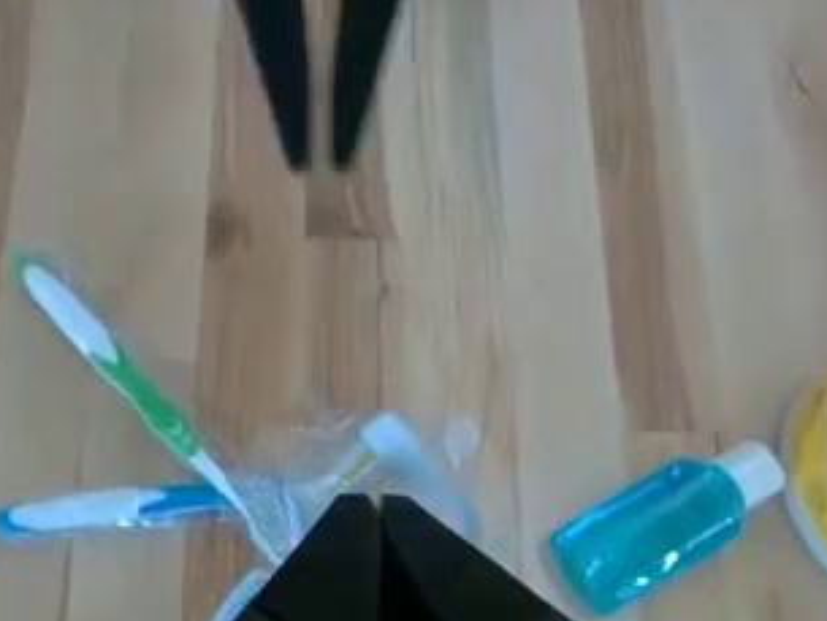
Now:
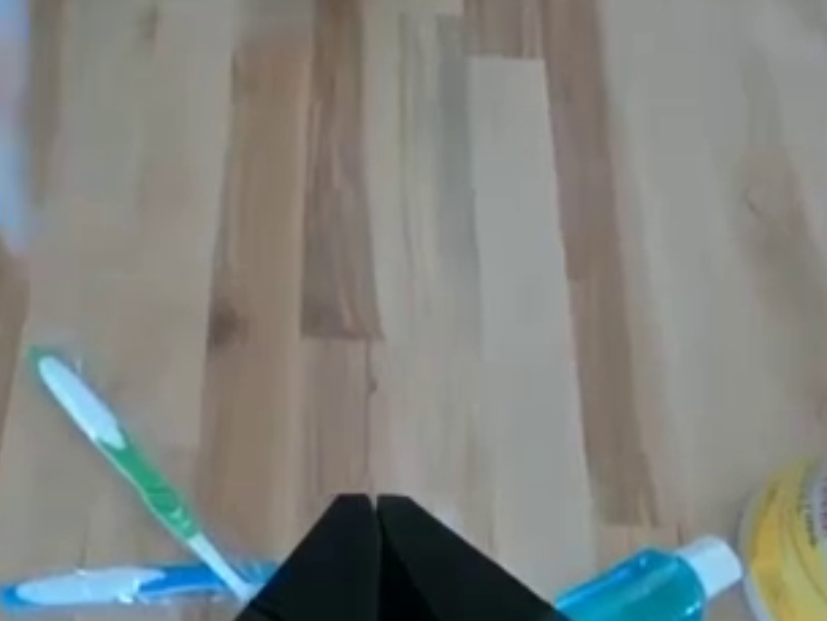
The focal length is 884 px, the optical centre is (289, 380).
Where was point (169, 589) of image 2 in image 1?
[171, 511]
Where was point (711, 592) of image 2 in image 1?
[751, 502]
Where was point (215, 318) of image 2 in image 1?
[213, 221]
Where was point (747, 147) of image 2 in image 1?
[794, 17]
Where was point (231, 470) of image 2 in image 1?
[234, 382]
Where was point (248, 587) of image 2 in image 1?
[254, 506]
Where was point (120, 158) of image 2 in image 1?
[104, 46]
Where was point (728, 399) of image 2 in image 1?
[770, 295]
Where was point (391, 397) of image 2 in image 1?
[405, 300]
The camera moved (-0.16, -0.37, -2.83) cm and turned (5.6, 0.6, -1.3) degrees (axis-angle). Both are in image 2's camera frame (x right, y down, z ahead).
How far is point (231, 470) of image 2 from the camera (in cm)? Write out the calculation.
In image 1: (234, 382)
Lens distortion: small
With the camera's turn undone = (234, 382) rotated by (-5.6, -0.6, 1.3) degrees = (223, 467)
Disparity in x = 223 - 231 = -8 px, too small to triangulate
Estimated depth: about 38.9 cm
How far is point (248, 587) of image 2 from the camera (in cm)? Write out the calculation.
In image 1: (254, 506)
Lens distortion: small
With the camera's turn undone = (254, 506) rotated by (-5.6, -0.6, 1.3) degrees = (240, 595)
Disparity in x = 240 - 248 = -8 px, too small to triangulate
Estimated depth: about 36.1 cm
